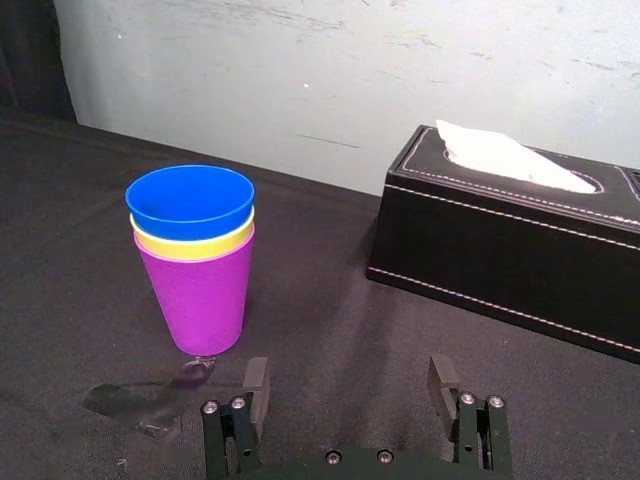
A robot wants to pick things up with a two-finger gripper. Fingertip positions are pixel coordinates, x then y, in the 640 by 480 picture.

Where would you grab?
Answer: [[113, 245], [272, 230]]

